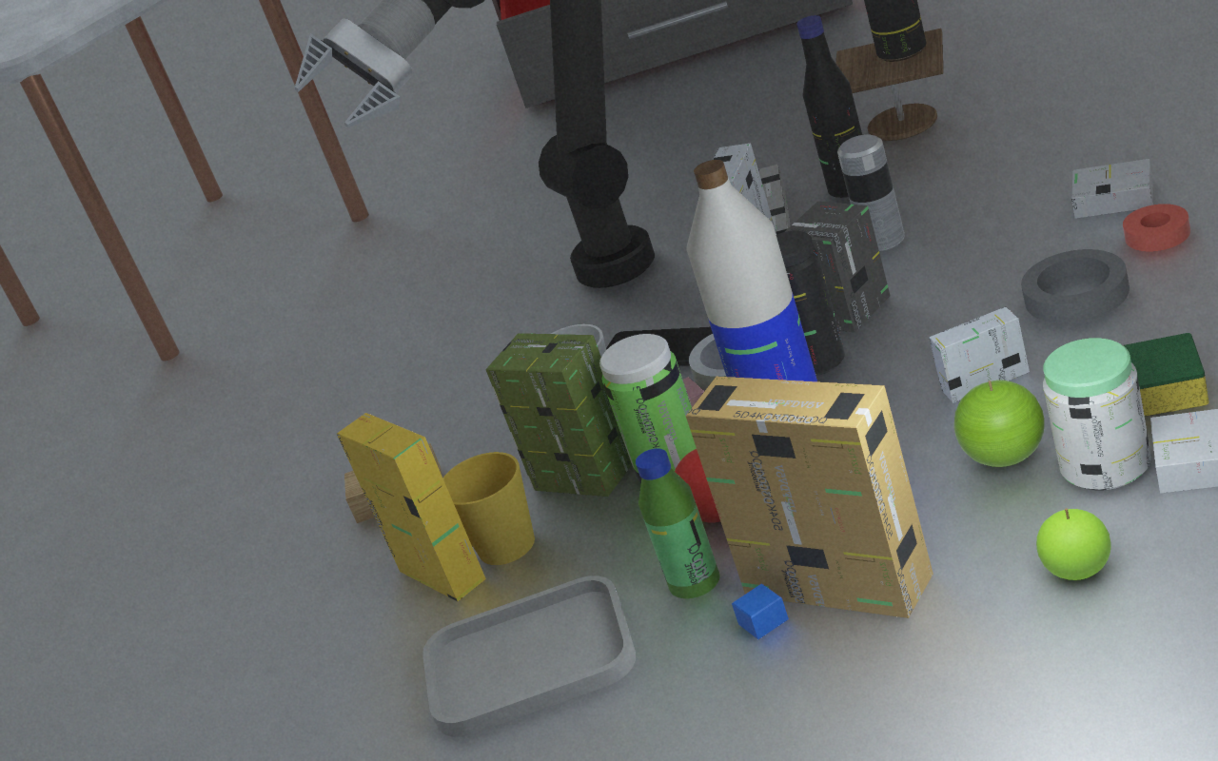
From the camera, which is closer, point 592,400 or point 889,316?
point 592,400

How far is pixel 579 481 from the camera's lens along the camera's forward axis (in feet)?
5.975

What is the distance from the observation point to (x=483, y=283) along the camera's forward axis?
2321 millimetres

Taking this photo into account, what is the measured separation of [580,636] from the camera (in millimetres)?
1630

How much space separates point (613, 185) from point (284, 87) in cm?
131.1

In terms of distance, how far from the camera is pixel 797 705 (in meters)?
1.471

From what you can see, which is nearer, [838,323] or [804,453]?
[804,453]

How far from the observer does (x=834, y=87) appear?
214.6cm

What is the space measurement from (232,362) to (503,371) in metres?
0.698

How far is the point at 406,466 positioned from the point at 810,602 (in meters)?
0.402

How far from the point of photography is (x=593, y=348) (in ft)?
5.842

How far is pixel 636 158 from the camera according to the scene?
2516 mm

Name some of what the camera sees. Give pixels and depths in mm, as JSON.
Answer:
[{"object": "jar", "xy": [1096, 414], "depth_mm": 1536}]

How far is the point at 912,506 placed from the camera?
1.514 metres

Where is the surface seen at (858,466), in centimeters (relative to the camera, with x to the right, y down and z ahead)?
(20.7, 7.1, 144.1)

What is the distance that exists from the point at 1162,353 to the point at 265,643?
93.4cm

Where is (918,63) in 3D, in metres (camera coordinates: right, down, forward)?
(0.402, -0.412, 2.260)

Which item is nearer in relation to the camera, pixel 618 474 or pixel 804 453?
pixel 804 453
